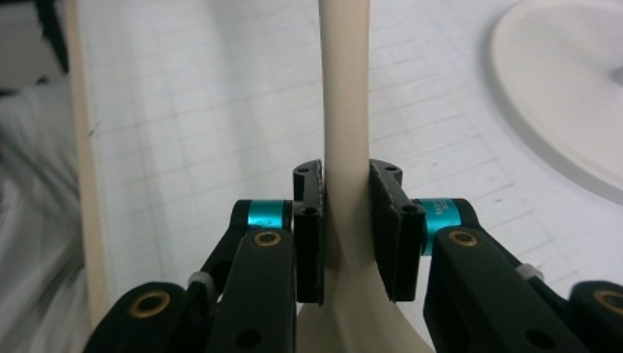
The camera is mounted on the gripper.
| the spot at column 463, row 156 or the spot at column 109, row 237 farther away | The spot at column 463, row 156. |
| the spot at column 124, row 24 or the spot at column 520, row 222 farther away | The spot at column 124, row 24. |
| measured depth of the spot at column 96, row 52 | 23 cm. |
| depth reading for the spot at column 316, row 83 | 23 cm. |
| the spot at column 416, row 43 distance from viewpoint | 26 cm. |
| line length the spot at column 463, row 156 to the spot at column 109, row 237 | 22 cm. |
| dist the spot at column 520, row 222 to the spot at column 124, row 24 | 31 cm. |
